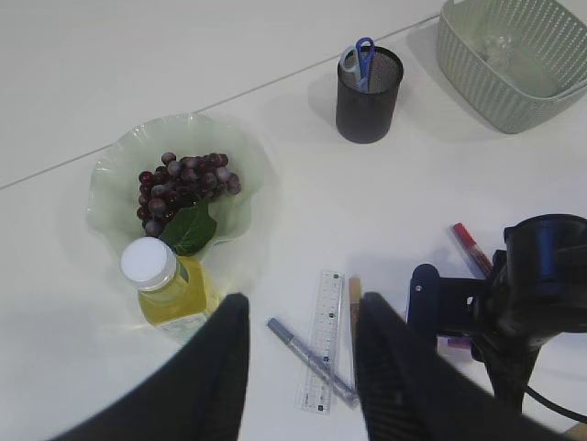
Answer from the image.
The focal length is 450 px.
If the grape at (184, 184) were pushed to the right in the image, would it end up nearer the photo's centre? yes
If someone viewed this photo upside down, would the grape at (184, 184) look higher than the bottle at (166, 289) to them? no
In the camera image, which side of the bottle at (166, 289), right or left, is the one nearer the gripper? right
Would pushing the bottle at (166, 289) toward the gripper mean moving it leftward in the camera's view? no
